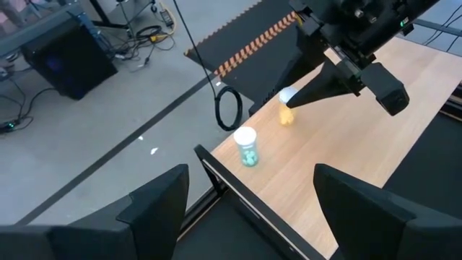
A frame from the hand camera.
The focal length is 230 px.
Say left or right: where is the gripper relative to the yellow bottle @ (x=287, y=92) in the picture?
left
If you start at the small teal bottle @ (x=244, y=134) and move toward the yellow bottle @ (x=287, y=92) in the picture, do you go down or up?
up
